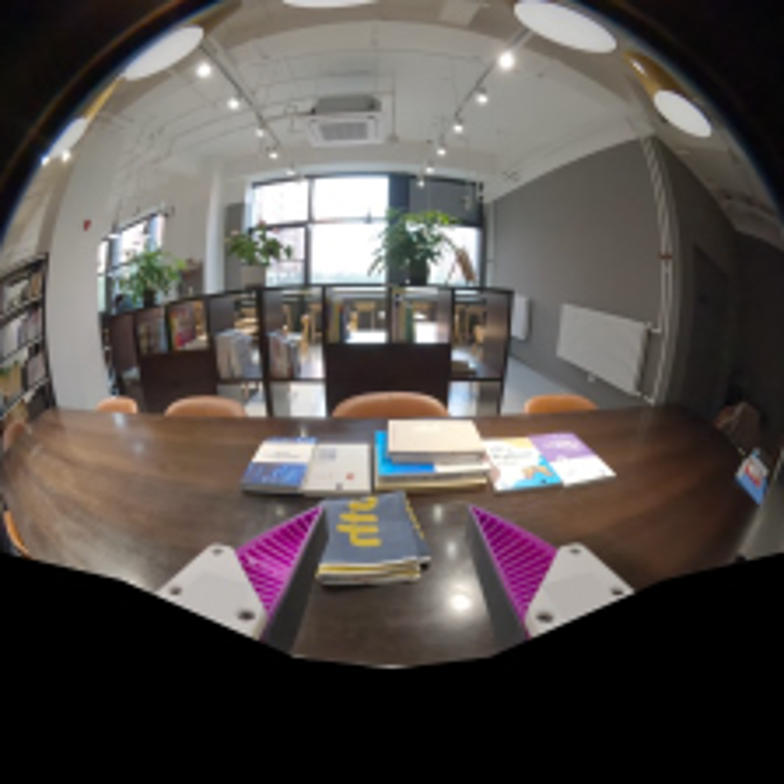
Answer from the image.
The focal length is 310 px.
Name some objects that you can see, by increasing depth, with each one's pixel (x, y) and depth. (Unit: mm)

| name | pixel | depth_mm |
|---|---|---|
| blue book | [372, 540] | 476 |
| blue book | [383, 467] | 673 |
| blue book | [281, 463] | 698 |
| white book | [334, 470] | 702 |
| beige book | [449, 442] | 704 |
| purple book | [572, 460] | 735 |
| orange chair | [197, 404] | 1038 |
| orange chair | [372, 404] | 1087 |
| orange chair | [540, 404] | 1117 |
| green potted plant | [407, 250] | 1657 |
| green potted plant | [257, 246] | 1737 |
| white radiator | [607, 348] | 2560 |

